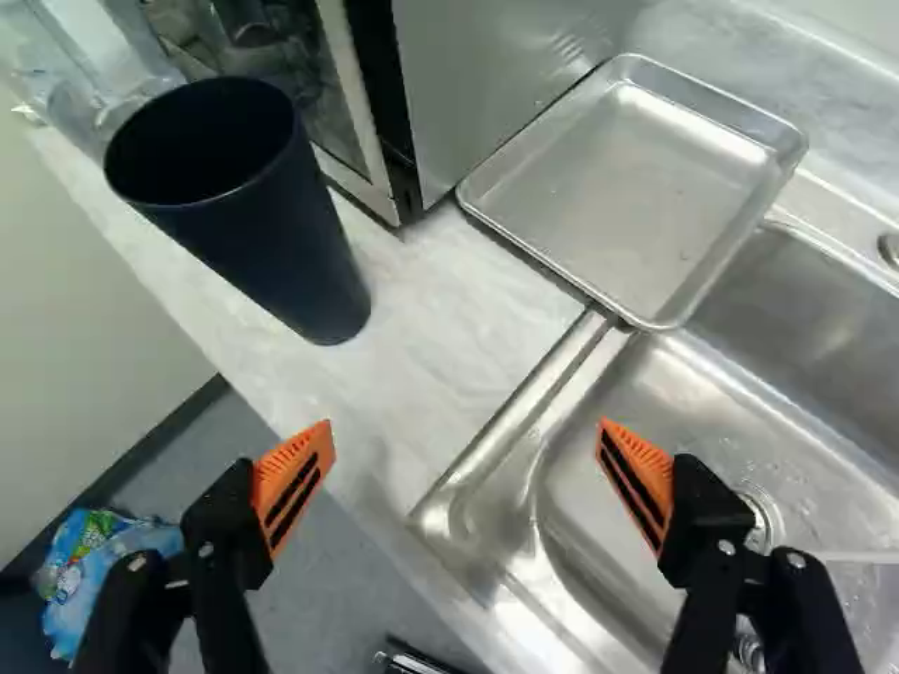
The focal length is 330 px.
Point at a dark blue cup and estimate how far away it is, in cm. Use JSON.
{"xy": [267, 211], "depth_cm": 15.2}
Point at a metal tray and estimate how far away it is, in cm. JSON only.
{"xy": [634, 184], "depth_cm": 34.3}
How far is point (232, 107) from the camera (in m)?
0.17
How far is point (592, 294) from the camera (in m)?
0.28
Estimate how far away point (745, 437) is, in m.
0.43
